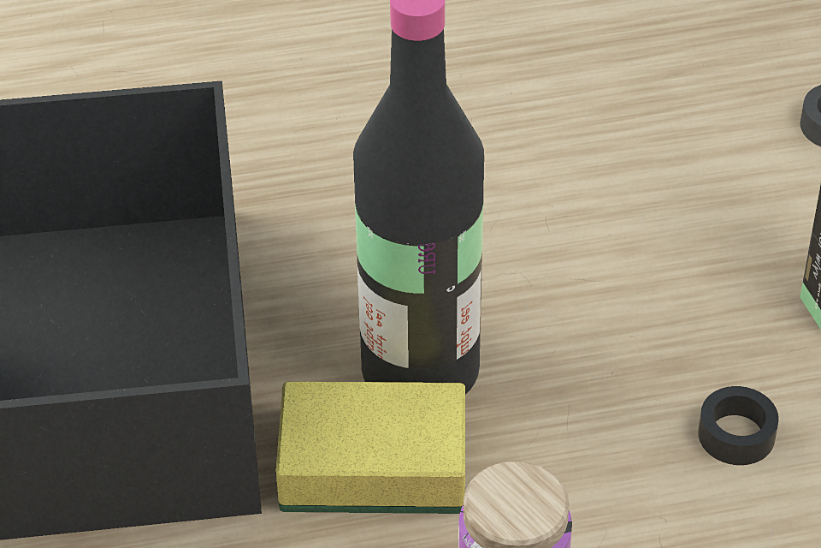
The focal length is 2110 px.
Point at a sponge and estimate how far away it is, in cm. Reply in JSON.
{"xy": [371, 447], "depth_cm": 126.3}
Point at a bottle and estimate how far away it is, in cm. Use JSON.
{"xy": [419, 216], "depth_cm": 120.7}
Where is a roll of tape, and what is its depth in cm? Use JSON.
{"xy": [732, 443], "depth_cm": 128.8}
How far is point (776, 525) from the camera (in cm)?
126.9
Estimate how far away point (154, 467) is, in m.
1.235
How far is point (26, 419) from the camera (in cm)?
119.1
